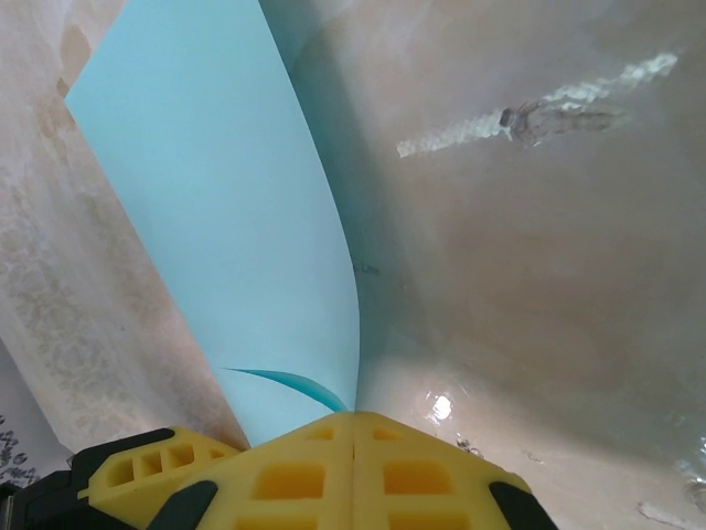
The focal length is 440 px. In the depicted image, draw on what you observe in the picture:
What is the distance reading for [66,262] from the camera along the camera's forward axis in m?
0.245

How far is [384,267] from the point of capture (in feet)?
0.324

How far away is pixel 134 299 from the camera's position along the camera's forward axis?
204 mm

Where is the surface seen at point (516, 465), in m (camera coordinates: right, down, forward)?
(0.037, 0.044, 0.097)

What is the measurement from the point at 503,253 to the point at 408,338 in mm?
33

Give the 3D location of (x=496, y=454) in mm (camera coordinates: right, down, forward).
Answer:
(33, 43, 99)

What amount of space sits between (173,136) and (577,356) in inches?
4.31

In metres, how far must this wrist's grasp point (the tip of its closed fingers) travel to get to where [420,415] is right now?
0.024

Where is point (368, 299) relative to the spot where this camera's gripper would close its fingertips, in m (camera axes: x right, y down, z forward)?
(0.003, -0.028, 0.012)

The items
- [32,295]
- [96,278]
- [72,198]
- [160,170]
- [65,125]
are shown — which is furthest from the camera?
[32,295]

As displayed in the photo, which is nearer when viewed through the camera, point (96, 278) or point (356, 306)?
point (356, 306)

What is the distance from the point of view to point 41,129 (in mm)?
194

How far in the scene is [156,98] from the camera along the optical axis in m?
0.114

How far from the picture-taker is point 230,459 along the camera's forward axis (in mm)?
71

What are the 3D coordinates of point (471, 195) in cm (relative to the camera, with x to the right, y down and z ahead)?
(2.2, -1.3, 7.9)

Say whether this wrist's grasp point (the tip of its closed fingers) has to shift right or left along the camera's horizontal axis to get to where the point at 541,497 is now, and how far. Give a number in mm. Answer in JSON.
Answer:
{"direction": "right", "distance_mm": 41}

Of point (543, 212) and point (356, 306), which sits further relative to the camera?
point (356, 306)

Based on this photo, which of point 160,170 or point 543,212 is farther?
point 160,170

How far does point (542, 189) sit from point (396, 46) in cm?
3.6

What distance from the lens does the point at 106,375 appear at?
0.944 ft

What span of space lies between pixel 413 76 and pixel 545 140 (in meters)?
0.026

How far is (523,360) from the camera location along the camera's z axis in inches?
3.38

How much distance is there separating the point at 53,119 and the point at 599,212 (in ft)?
0.682

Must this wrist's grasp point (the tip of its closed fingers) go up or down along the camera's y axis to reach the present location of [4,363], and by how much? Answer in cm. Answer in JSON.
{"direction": "down", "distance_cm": 8.3}

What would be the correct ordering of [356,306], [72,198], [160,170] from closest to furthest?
[356,306], [160,170], [72,198]

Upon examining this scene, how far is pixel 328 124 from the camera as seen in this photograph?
0.306 ft

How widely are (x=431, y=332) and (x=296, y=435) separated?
0.037 metres
